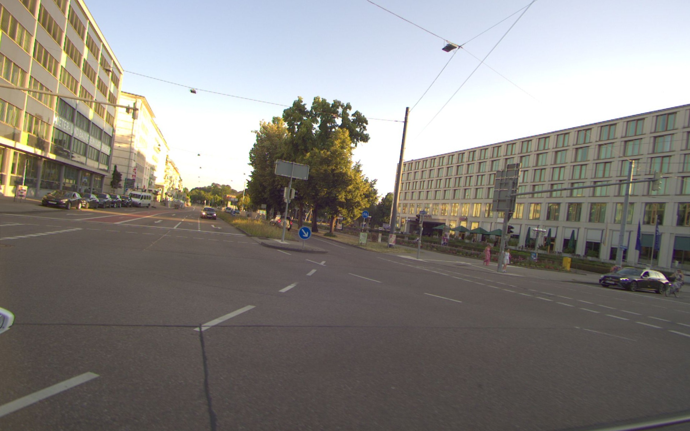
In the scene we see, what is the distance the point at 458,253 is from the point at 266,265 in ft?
84.8

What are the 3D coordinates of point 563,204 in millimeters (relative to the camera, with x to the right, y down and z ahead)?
(37903, -3378, 61876)

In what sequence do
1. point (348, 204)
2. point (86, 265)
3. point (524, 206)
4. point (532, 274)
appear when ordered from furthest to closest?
point (524, 206) → point (348, 204) → point (532, 274) → point (86, 265)

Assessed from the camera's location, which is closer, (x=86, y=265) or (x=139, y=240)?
(x=86, y=265)

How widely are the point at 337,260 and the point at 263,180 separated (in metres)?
53.1

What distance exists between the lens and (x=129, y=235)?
14.8 metres

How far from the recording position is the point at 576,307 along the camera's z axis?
1027 cm

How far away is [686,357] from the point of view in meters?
6.16

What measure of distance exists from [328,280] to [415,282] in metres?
3.35

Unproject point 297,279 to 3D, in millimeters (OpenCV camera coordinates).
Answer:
(-1234, 1309, 8876)

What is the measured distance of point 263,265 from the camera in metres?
10.6

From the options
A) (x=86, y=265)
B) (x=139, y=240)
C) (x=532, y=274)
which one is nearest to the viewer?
(x=86, y=265)

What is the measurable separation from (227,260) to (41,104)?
38.9m

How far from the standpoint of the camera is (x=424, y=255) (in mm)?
29278

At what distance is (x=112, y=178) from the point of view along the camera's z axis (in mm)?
76484

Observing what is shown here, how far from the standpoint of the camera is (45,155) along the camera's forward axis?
37.2 m

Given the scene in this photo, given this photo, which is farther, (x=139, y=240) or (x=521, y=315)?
(x=139, y=240)

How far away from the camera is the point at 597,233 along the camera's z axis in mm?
56194

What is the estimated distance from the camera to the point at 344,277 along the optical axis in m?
10.3

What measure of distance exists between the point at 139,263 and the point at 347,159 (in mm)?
28859

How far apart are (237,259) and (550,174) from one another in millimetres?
68154

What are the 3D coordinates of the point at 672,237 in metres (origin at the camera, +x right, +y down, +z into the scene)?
(43.58, 1.64, 47.38)

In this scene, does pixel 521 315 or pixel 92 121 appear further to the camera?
pixel 92 121
